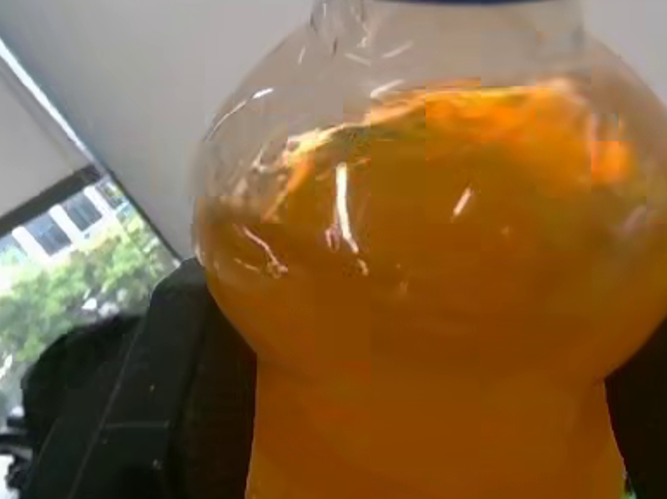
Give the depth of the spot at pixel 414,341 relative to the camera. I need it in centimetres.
~6.7 cm.
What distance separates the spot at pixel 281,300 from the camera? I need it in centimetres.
~6.8 cm.
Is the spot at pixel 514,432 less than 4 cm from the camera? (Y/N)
N.
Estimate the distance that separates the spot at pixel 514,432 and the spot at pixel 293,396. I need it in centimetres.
~2.5 cm.
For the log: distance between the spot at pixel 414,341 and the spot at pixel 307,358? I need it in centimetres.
~1.2 cm.
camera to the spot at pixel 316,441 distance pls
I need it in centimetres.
~7.9 cm.
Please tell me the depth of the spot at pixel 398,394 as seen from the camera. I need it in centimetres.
~7.0 cm.
